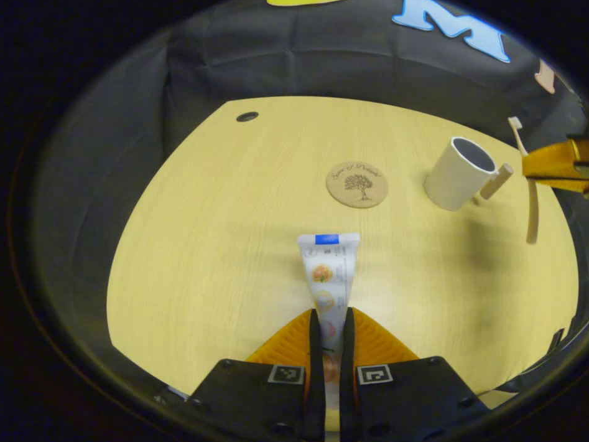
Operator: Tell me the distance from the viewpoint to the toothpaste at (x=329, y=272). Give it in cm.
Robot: Roughly 11.1 cm from the viewpoint.
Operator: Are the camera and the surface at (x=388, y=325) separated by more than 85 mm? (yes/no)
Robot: yes
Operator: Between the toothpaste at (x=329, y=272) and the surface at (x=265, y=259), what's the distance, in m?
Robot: They're about 0.142 m apart.
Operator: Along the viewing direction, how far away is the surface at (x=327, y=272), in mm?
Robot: I'd say 111 mm.
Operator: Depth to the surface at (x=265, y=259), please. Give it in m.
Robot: That's 0.240 m.
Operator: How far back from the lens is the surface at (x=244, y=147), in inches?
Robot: I'd estimate 14.0 in.
